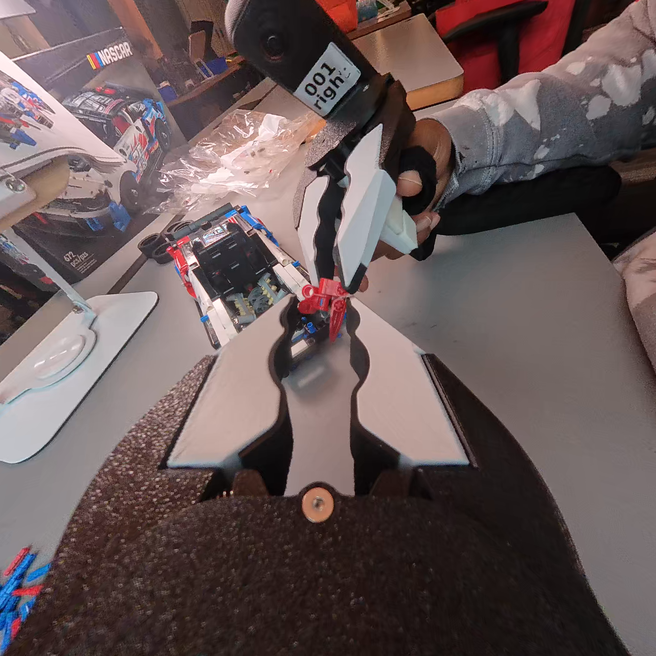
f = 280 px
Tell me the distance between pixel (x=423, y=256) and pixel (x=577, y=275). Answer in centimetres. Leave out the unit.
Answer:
11.8
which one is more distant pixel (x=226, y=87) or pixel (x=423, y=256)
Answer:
pixel (x=226, y=87)
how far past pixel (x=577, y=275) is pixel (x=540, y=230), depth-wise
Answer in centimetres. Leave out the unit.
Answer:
4.0
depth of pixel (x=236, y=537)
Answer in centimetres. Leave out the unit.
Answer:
4.7
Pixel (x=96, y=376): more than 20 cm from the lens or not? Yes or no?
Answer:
Yes
